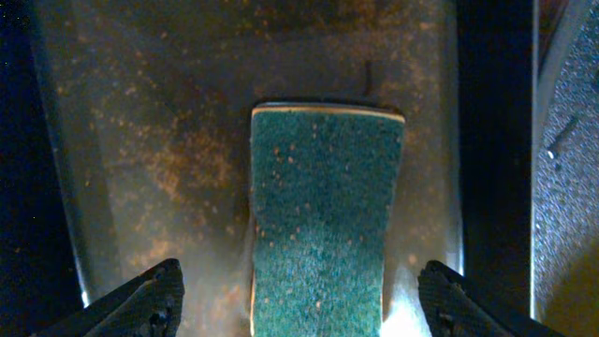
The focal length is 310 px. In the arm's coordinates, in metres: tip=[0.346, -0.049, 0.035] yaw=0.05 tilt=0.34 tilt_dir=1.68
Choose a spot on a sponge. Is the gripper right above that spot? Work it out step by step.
Sponge: at (328, 145)
Where the gripper would land: (300, 260)
Gap right in the picture ≈ 0.009 m
Gap up in the picture ≈ 0.041 m
Picture right, in the arm's axes = (cos(yaw), sin(yaw)) = (cos(0.05), sin(0.05)) = (0.999, 0.050)
Picture up, in the arm's axes = (-sin(yaw), cos(yaw)) = (-0.050, 0.999)
Move = gap right × picture right + gap up × picture up = 0.009 × (0.999, 0.050) + 0.041 × (-0.050, 0.999) = (0.007, 0.041) m
New position = tip + move = (0.346, -0.049) + (0.007, 0.041) = (0.353, -0.008) m
Distance to move = √(0.007² + 0.041²) = 0.042 m
Lined up (within 0.02 m)? 0.042 ≥ 0.02, so no
